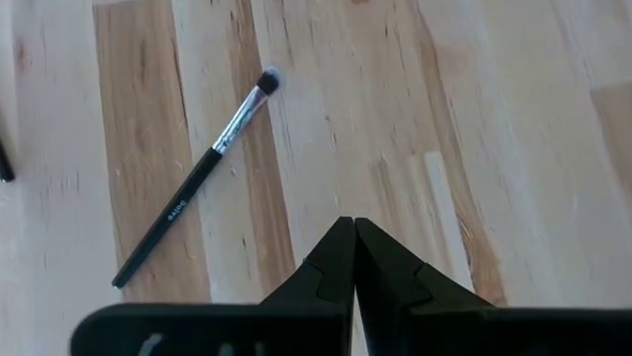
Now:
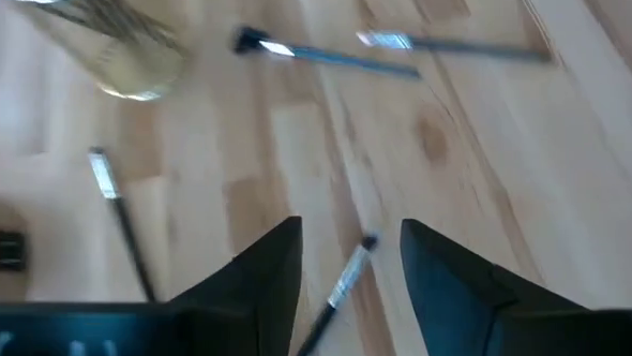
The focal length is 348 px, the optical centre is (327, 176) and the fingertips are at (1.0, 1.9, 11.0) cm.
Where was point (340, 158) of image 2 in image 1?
out of view
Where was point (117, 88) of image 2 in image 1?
out of view
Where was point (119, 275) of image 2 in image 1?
out of view
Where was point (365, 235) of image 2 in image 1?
[264, 74]
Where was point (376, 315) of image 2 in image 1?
[269, 175]
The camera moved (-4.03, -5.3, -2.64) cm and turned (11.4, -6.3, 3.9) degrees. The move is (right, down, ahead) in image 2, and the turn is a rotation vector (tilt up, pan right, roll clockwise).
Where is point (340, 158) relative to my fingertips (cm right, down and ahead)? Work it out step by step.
In image 1: out of view, so can't triangulate
Depth ≈ 24.9 cm
Right of the camera = (x − centre x) × depth / focal length = (340 − 327) × 24.9 / 348 = 0.9 cm
Down from the camera = (y − centre y) × depth / focal length = (158 − 176) × 24.9 / 348 = -1.3 cm
Offset = (right, down, depth) − fingertips = (0.9, -1.3, 24.9) − (1.0, 1.9, 11.0) = (-0.1, -3.2, 13.9) cm
Between the fingers? no
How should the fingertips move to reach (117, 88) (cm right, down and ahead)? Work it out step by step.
In image 1: out of view, so can't triangulate
Depth ≈ 27.5 cm
Right of the camera ≈ -16.8 cm
Down from the camera ≈ -7.0 cm
Offset = (right, down, depth) − fingertips = (-16.8, -7.0, 27.5) − (1.0, 1.9, 11.0) = (-17.8, -8.9, 16.5) cm
Between the fingers? no
